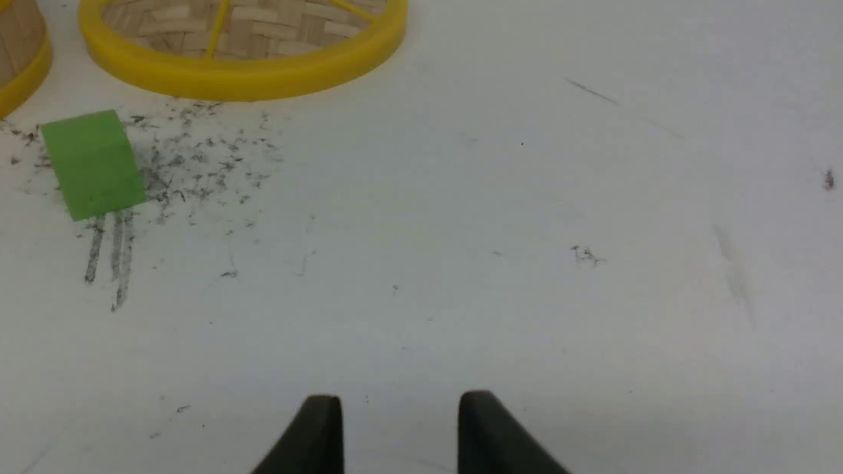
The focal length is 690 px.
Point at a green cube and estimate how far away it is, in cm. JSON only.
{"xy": [91, 163], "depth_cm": 31.1}
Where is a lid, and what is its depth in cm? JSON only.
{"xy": [242, 26], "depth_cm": 41.8}
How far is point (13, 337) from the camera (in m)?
0.273
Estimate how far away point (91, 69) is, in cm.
42.5
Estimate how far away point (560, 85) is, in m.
0.425
